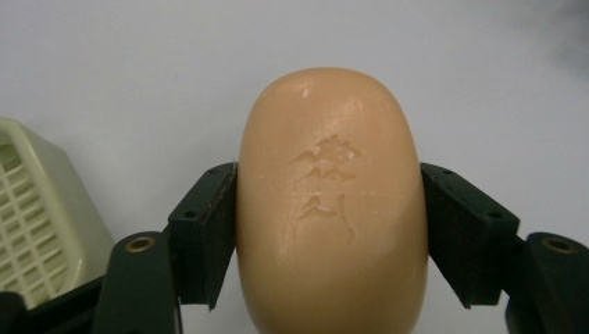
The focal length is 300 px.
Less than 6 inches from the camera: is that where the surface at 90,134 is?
No.
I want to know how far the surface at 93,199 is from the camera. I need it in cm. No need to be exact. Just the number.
18
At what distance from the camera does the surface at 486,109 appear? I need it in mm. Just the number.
202
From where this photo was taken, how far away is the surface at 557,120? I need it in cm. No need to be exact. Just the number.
20
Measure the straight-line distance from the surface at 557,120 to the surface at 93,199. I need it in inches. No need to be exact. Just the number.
12
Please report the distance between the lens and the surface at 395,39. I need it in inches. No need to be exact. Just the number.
9
